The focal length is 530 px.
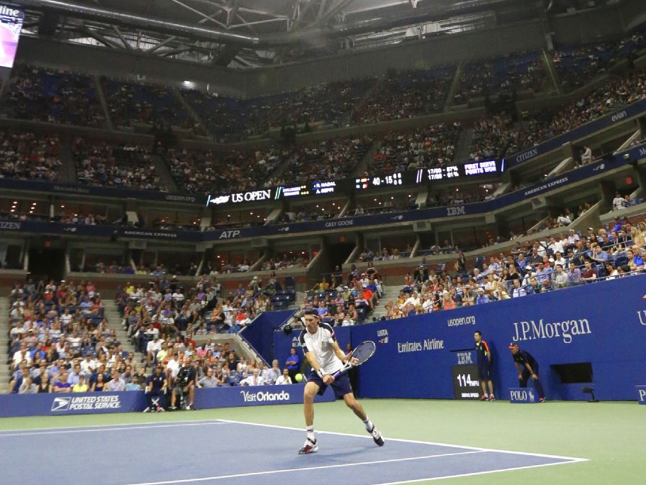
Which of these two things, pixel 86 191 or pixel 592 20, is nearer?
pixel 86 191

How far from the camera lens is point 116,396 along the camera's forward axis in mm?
18652

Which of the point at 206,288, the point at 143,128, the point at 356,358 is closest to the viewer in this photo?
the point at 356,358

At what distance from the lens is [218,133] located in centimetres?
4937

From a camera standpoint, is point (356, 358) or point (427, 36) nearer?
point (356, 358)

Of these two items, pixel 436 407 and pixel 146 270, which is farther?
pixel 146 270

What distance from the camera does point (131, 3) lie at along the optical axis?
148ft

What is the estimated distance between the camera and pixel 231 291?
37201 millimetres

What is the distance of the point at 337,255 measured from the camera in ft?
134

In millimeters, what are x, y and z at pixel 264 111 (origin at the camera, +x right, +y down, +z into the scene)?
(-5783, -12761, 51845)

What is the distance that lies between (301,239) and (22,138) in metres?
23.0

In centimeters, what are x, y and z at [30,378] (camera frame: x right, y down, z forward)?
(-1053, 486, 1888)

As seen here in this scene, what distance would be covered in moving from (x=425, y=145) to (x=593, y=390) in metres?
30.2

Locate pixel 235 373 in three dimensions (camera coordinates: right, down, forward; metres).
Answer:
(-3.78, 5.61, 22.74)

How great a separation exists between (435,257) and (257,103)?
91.9ft

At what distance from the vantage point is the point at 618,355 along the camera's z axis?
1356cm

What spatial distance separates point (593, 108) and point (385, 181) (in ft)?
46.0

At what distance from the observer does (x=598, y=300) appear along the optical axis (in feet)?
46.4

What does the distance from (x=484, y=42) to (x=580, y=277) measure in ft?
132

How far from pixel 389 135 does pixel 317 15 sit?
11.8 meters

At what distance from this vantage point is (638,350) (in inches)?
515

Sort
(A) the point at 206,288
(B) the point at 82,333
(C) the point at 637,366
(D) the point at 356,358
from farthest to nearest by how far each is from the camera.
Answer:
(A) the point at 206,288 → (B) the point at 82,333 → (C) the point at 637,366 → (D) the point at 356,358

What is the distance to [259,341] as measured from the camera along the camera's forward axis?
28.0 metres
